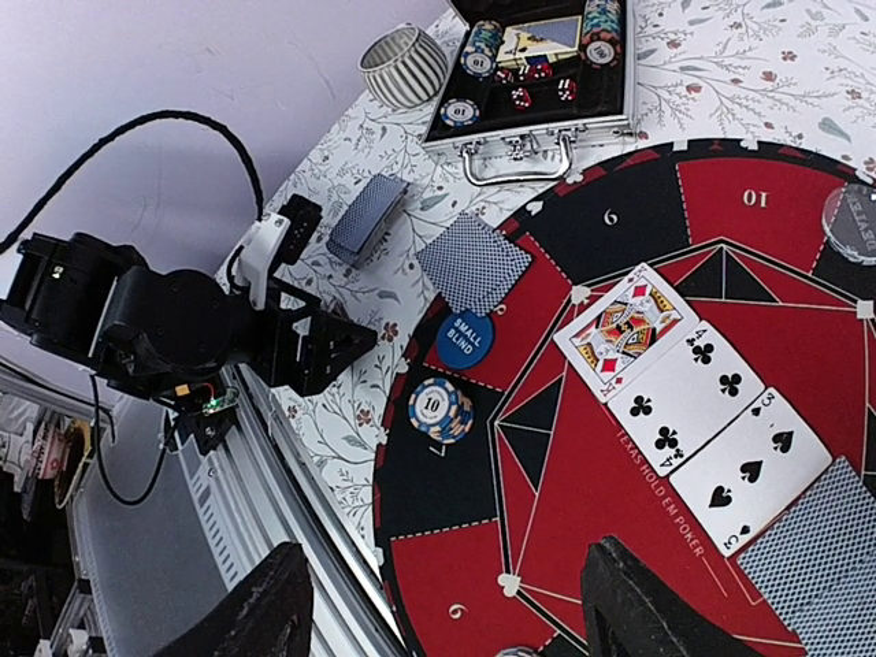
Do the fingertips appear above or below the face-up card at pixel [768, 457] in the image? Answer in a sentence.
The fingertips appear below the face-up card at pixel [768, 457] in the image.

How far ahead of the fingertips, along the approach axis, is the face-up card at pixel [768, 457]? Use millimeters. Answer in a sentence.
The approach depth from the fingertips to the face-up card at pixel [768, 457] is about 98 millimeters.

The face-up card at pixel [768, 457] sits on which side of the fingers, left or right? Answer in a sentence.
Measured against the claw, the face-up card at pixel [768, 457] lies right.

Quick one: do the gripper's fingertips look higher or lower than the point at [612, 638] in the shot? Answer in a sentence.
The gripper's fingertips are higher in the shot.

